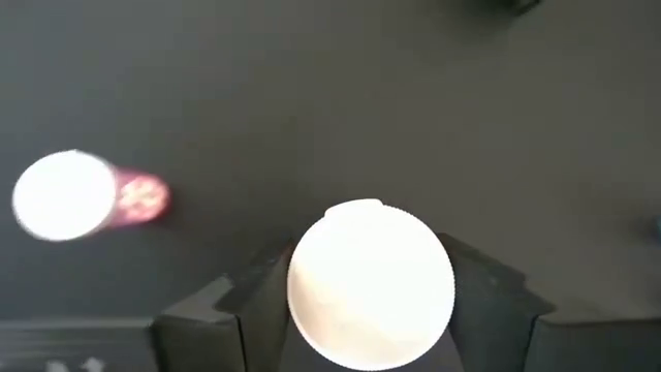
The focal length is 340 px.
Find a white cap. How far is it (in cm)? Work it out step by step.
Position in the image: (65, 190)
Endpoints: (57, 153), (71, 238)
Apparent span = sqrt((71 - 57)^2 + (238 - 153)^2) = 86 px
True span: about 2.7 cm
Depth = focal length * true span / apparent span = 340 * 2.7 / 86 = 10.7 cm
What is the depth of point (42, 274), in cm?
15.7
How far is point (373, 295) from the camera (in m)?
0.09
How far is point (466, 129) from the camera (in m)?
0.19
